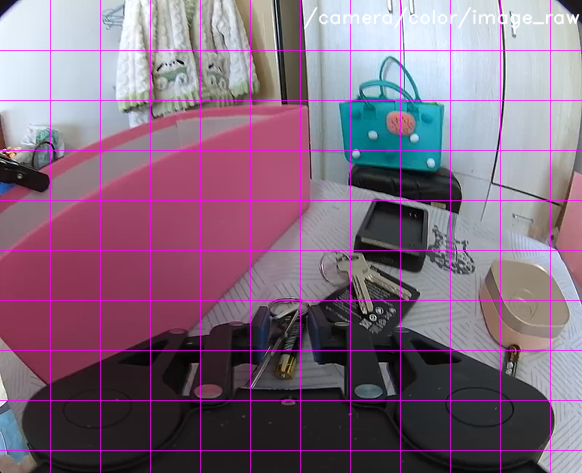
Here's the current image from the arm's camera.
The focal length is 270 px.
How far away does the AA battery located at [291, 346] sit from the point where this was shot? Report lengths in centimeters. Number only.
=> 15.0
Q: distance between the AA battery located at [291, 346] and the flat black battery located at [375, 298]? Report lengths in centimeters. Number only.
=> 6.7
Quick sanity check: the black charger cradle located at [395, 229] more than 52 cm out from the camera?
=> No.
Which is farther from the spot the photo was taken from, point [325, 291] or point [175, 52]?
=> point [175, 52]
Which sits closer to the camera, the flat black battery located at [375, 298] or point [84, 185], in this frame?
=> flat black battery located at [375, 298]
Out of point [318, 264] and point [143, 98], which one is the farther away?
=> point [143, 98]
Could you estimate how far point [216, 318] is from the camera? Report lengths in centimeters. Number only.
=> 18.0
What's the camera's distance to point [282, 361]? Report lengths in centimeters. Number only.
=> 14.3
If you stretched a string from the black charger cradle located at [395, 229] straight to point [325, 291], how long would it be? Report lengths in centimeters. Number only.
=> 9.7
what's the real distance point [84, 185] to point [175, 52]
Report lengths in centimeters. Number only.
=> 79.5
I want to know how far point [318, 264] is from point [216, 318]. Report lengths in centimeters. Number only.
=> 9.1
